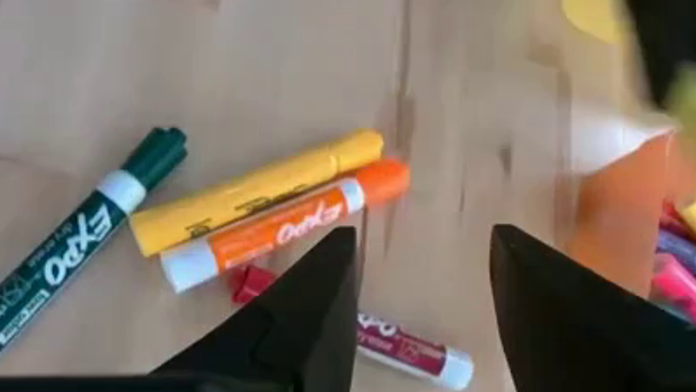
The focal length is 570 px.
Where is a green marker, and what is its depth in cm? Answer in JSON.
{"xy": [6, 312], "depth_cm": 19.8}
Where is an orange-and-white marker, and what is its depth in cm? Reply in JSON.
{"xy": [250, 238], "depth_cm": 24.0}
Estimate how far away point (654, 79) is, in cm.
20.3
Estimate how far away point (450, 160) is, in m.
0.312
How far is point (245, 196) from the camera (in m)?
0.244
